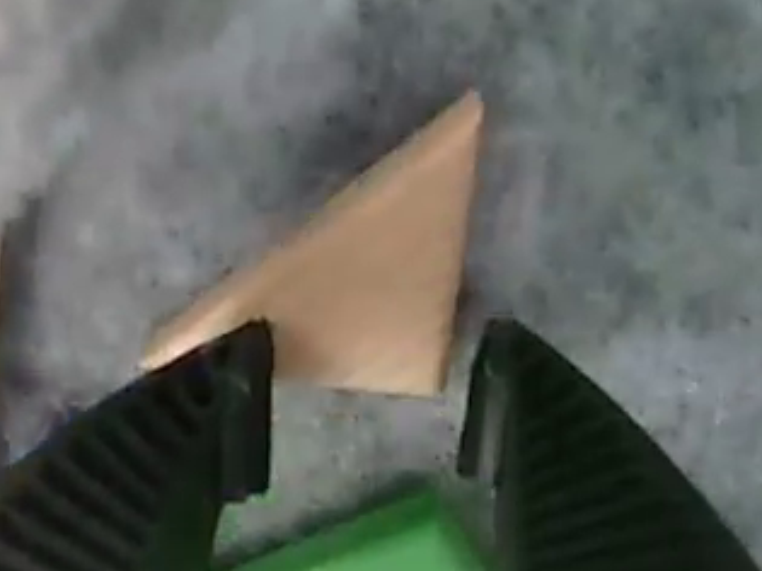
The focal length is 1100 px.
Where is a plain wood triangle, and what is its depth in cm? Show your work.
Pixel: (381, 264)
Endpoints: (305, 225), (436, 396)
Span in the image = √((436 - 305)² + (396 - 225)²) = 215 px
Real span ≈ 2.4 cm
Depth = focal length · real span / span in the image = 1100 · 2.4 / 215 = 12.3 cm
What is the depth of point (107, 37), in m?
0.111
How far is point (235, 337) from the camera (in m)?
0.112
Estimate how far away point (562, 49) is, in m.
0.111
